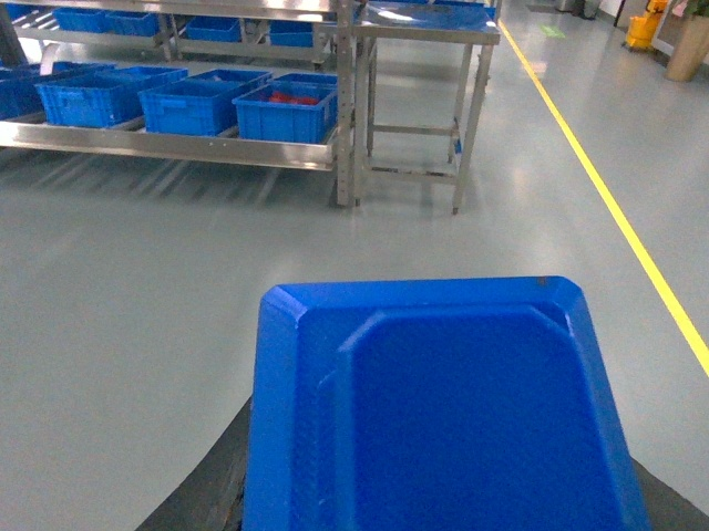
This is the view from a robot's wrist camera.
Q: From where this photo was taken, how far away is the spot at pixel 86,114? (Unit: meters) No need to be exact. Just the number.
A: 1.86
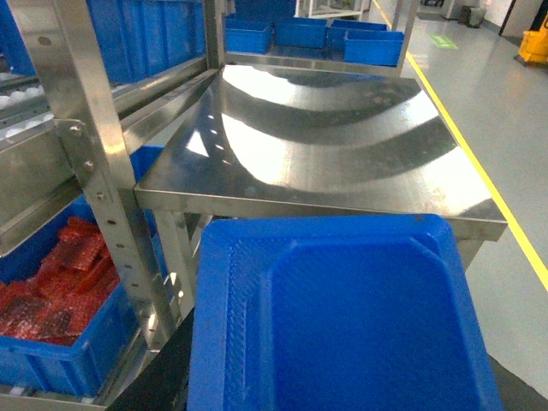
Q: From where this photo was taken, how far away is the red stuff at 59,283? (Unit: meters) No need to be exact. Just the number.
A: 0.81
